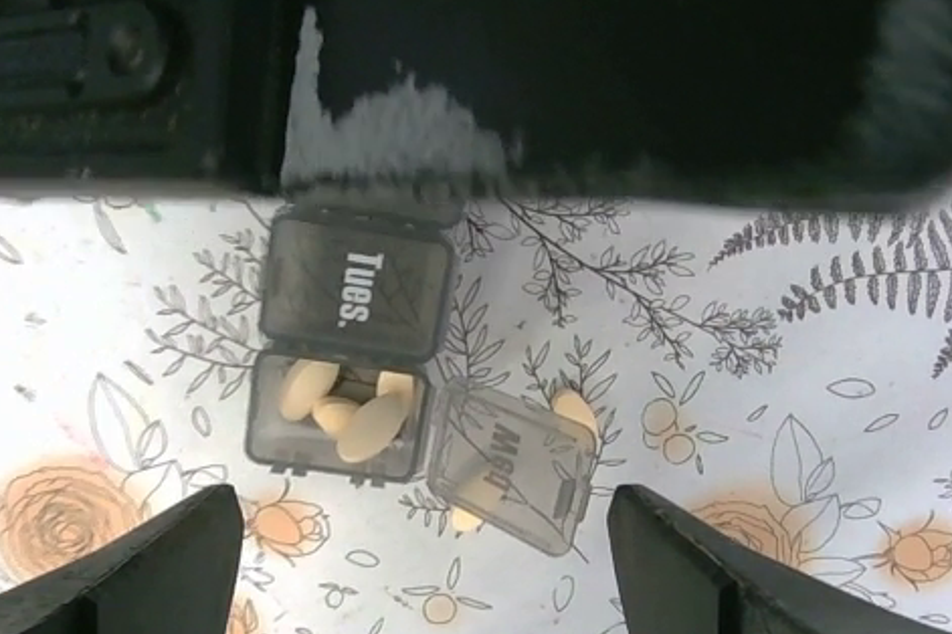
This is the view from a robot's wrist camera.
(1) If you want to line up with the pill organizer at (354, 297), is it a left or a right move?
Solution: left
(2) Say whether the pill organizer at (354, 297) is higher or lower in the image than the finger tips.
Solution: higher
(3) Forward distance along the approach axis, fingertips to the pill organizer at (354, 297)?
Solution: 42 millimetres
